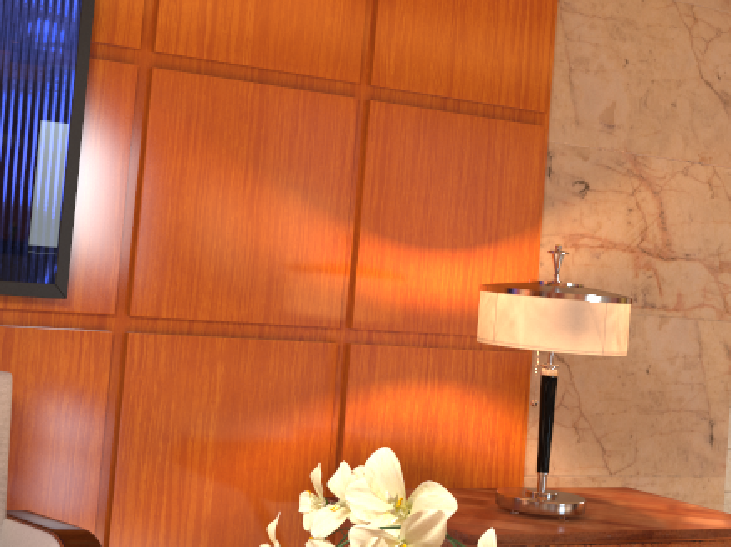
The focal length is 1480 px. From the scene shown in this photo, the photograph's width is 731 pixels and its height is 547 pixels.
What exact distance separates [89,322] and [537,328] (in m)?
1.31

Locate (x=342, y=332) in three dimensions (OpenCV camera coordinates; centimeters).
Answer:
(-8, 19, 488)

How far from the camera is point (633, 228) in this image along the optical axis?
562 cm

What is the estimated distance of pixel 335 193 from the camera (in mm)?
4808

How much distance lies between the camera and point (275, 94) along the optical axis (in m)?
4.66

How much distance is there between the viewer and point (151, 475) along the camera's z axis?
4496 millimetres

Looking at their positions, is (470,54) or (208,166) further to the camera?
(470,54)

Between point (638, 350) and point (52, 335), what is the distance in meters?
2.36

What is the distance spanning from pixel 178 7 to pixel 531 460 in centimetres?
209

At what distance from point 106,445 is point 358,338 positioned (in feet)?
3.09

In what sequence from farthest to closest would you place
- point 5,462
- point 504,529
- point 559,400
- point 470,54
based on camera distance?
1. point 559,400
2. point 470,54
3. point 504,529
4. point 5,462

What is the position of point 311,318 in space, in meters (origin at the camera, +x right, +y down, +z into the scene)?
(-0.17, 0.14, 4.78)

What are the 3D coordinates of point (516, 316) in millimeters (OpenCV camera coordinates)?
(437, 123, 4403)

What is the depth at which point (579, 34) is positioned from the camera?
5.42m

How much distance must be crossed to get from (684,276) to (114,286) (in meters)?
2.40

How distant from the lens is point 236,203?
4.61 m

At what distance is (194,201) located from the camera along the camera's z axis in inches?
178

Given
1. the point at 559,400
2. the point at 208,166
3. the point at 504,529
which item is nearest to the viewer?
the point at 504,529

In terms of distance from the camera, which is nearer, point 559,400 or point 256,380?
point 256,380

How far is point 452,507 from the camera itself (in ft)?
5.39

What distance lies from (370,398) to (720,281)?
1702 millimetres

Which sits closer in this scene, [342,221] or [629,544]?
[629,544]

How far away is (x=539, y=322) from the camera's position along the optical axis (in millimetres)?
4371
